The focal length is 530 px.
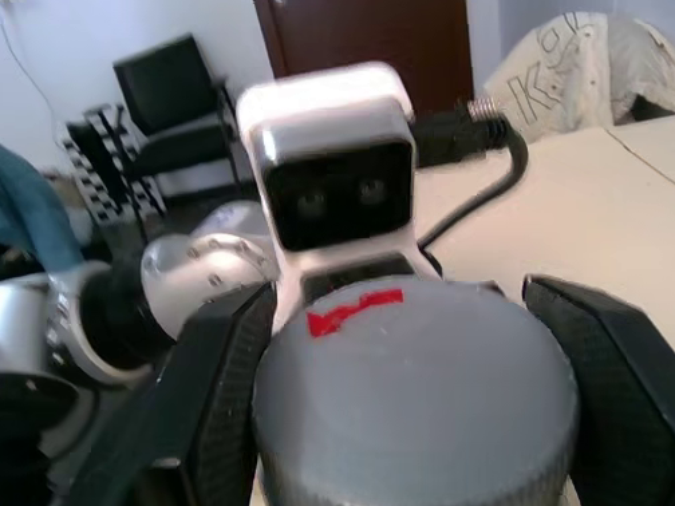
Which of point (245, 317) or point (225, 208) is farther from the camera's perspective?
point (225, 208)

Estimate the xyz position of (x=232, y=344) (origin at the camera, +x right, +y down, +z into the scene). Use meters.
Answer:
(-0.014, 0.012, 0.073)

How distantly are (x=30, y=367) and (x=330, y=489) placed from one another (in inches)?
9.81

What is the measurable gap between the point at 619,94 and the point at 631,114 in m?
0.086

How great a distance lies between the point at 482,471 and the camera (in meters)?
0.064

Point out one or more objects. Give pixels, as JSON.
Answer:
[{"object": "black chair", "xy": [174, 93]}, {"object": "dark door", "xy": [370, 6]}]

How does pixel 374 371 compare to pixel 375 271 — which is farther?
pixel 375 271

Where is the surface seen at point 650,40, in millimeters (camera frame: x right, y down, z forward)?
(636, -432, 1043)

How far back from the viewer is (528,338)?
3.13 inches

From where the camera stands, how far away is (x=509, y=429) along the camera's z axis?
68mm

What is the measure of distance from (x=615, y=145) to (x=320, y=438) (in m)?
0.632

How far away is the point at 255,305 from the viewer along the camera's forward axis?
0.085 metres

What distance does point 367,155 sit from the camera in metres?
0.134

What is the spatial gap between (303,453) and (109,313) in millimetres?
214

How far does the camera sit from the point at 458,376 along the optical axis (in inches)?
2.94

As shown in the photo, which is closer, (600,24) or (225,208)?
(225,208)

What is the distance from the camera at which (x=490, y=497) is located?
0.204 feet

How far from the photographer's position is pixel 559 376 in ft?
0.243
